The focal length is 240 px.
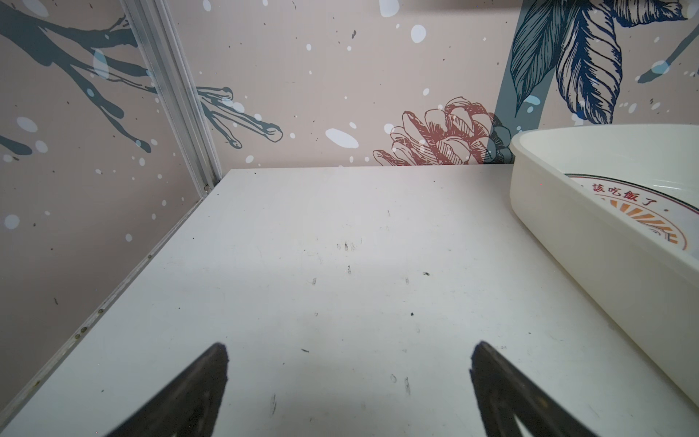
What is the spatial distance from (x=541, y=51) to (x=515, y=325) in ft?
1.373

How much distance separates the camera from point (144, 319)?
232 millimetres

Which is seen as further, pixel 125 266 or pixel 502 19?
pixel 502 19

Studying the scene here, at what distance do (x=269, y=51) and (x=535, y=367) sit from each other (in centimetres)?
49.5

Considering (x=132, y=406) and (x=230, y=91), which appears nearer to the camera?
(x=132, y=406)

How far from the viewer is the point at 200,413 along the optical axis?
81 mm

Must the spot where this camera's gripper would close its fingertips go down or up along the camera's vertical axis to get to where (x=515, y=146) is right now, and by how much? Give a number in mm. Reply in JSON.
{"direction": "up", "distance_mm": 127}

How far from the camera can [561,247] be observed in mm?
248

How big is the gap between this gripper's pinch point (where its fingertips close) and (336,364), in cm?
11.9

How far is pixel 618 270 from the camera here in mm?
191

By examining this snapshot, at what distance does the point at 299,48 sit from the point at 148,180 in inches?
11.97

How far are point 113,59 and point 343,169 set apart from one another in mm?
351

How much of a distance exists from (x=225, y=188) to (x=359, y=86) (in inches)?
11.19

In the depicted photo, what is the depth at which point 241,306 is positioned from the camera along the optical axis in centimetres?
24.2

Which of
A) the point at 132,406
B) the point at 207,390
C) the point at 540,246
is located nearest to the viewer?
the point at 207,390

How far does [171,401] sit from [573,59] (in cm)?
60.7

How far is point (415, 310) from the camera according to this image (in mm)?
230

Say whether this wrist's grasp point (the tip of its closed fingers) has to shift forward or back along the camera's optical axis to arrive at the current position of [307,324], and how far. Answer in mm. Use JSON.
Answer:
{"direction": "forward", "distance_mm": 129}

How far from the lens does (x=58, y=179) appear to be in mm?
262

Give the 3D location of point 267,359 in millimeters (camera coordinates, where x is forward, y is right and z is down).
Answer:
(201, -66, 112)

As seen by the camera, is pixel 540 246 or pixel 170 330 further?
pixel 540 246

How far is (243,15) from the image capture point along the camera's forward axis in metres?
0.375

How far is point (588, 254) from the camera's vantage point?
0.215m

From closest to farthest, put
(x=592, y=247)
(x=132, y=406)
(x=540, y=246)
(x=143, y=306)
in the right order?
(x=132, y=406) → (x=592, y=247) → (x=143, y=306) → (x=540, y=246)

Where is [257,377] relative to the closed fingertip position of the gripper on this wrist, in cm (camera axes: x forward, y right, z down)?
(9.6, -7.0, 6.9)

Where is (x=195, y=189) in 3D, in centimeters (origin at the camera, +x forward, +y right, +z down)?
(48.1, -29.9, -4.4)

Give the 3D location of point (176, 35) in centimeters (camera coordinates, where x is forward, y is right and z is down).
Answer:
(38.4, -26.9, -26.1)
